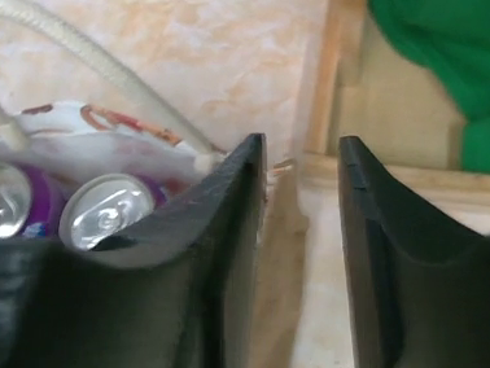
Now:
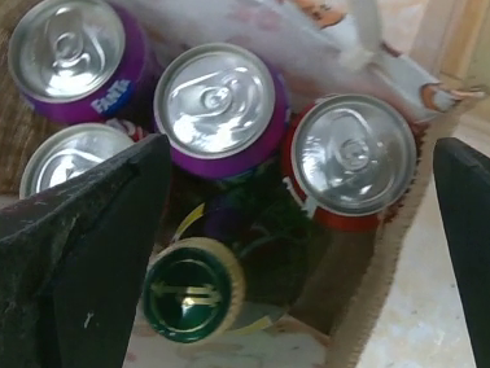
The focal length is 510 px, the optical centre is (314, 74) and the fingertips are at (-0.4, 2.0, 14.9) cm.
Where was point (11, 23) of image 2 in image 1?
out of view
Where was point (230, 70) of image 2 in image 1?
[117, 194]
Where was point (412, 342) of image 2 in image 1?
out of view
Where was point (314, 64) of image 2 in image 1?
[192, 171]
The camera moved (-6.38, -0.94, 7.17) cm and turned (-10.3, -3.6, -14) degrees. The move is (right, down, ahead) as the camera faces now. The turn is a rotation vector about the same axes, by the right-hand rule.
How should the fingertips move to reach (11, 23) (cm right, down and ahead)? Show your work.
Match in image 1: out of view, so can't triangulate
Estimated depth ≈ 23.2 cm
Right of the camera ≈ -14.0 cm
Down from the camera ≈ -2.3 cm
Offset = (right, down, depth) - fingertips = (-14.0, -2.3, 23.2) - (-0.4, 2.0, 14.9) = (-13.6, -4.3, 8.3) cm
Between the fingers? no
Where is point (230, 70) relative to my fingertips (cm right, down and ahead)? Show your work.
Match in image 1: (117, 194)
Lens distortion: small
Without the rotation = (117, 194) rotated by (10.3, 3.6, 14) degrees = (145, 55)
Shift in x = 145 - 230 = -85 px
Pixels from centre = 145 - 314 = -169 px
Depth = (focal length × move right - pixels from centre × move ahead) / shift = (510 × (-6.38) - (-169) × 7.17) / (-85) = (-3253.8 - (-1211.73)) / (-85) = -2042.07 / (-85) = 24.0 cm
Right of the camera = (x - centre x) × depth / focal length = (230 - 314) × 24.0 / 510 = -4.0 cm
Down from the camera = (y - centre y) × depth / focal length = (70 - 74) × 24.0 / 510 = -0.2 cm
Offset = (right, down, depth) - fingertips = (-4.0, -0.2, 24.0) - (-0.4, 2.0, 14.9) = (-3.6, -2.2, 9.1) cm
Between the fingers? no
